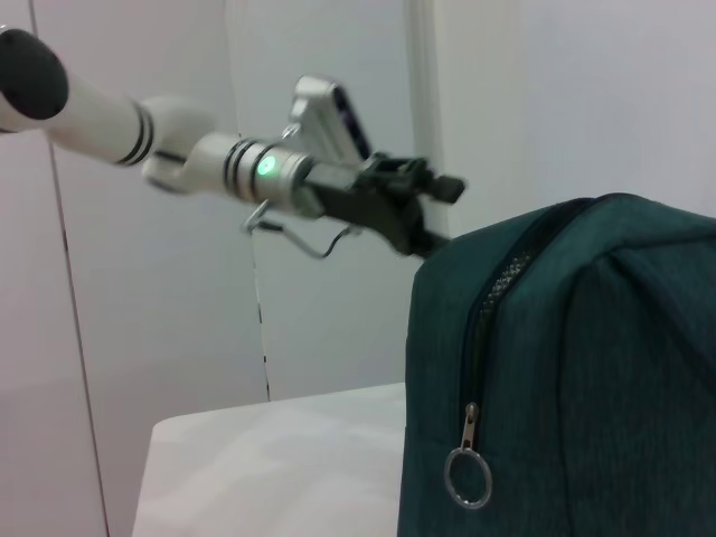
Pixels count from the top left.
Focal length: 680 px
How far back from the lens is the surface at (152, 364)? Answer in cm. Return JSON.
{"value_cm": 136.5}
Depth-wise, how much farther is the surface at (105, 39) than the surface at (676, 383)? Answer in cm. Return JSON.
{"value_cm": 93.9}
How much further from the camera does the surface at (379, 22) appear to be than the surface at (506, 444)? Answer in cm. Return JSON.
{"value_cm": 88.4}
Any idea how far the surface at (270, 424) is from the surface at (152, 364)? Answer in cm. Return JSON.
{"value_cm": 77.5}
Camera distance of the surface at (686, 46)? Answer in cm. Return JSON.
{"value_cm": 65.3}
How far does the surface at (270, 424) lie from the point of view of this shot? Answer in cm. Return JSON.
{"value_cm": 66.6}
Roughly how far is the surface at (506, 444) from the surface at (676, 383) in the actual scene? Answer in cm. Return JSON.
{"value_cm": 7.6}
